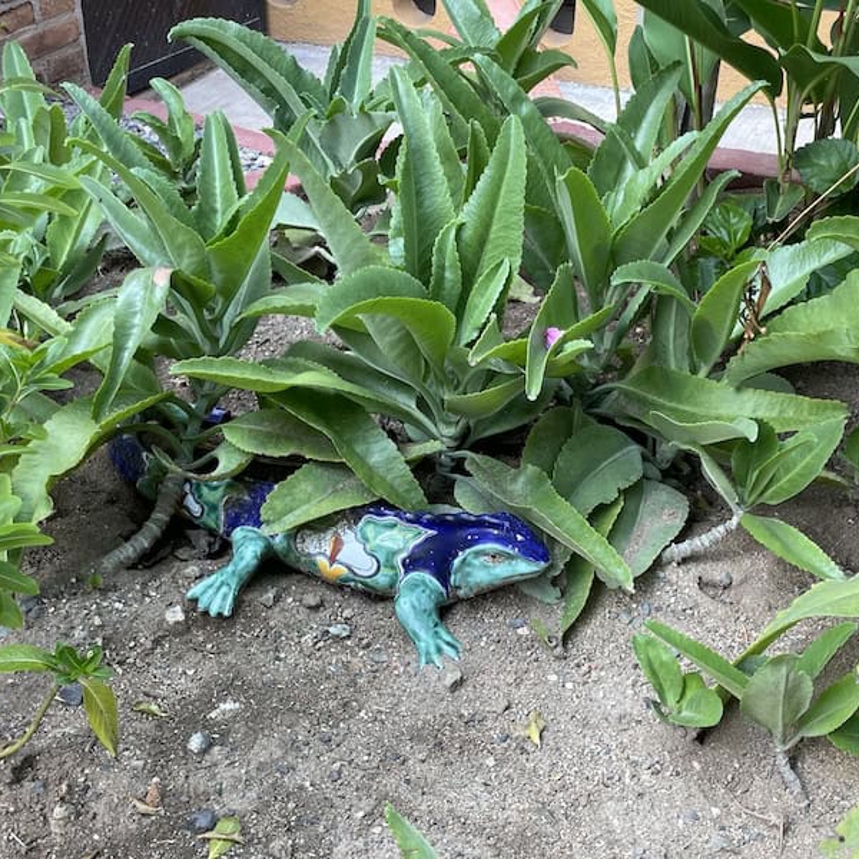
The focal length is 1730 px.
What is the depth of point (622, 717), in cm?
149.1
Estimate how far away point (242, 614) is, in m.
1.578
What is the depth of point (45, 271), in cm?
172.1
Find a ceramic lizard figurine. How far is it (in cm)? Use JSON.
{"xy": [355, 549], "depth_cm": 157.1}
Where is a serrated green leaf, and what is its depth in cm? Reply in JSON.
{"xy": [549, 513], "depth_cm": 154.8}
